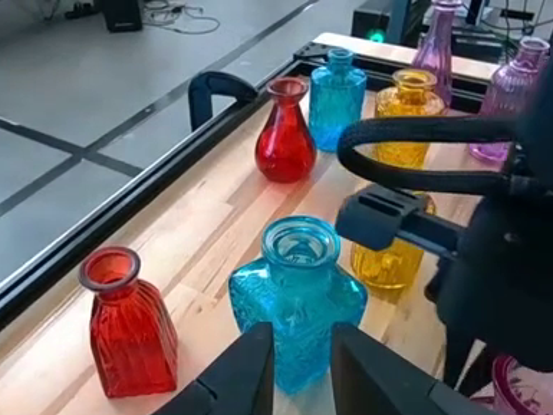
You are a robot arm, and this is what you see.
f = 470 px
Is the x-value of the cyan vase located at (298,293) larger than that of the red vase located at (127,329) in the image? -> Yes
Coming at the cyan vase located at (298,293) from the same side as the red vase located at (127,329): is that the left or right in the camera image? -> Left
